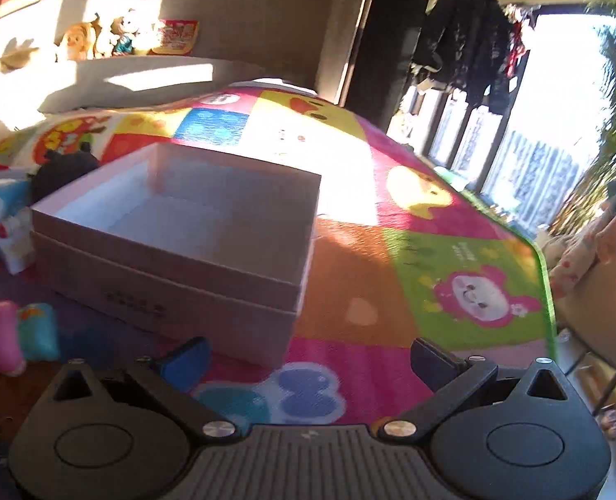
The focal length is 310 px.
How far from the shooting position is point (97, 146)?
0.350 meters

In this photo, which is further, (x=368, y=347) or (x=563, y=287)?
(x=563, y=287)

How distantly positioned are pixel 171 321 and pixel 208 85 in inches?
51.84

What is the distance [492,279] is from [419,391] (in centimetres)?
20.1

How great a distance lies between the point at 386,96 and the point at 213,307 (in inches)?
51.15

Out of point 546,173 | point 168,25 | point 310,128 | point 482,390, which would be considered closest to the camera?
point 482,390

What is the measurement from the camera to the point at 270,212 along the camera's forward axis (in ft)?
1.048

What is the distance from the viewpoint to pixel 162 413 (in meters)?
0.061

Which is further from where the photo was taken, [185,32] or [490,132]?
[490,132]

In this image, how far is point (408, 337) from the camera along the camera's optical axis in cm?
23.3

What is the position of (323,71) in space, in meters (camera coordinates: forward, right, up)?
(0.988, 0.057, 0.652)

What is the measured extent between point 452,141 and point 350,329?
11.727 feet

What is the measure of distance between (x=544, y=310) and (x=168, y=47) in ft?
5.731

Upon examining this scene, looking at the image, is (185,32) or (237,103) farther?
(185,32)

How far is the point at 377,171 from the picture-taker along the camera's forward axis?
453 mm

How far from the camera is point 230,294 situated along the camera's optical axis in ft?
0.503

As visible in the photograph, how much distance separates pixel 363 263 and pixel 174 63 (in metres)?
1.367

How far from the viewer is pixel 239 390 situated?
16.1cm

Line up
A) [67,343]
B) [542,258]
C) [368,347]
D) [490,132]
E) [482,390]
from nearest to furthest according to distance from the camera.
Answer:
[482,390]
[67,343]
[368,347]
[542,258]
[490,132]

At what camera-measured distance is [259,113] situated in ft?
1.510

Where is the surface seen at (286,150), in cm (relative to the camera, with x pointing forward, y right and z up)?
(42.0, -3.0, 14.2)

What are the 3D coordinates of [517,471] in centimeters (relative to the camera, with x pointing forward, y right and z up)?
(3.4, 3.8, -3.9)

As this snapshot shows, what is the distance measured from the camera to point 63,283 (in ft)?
0.545
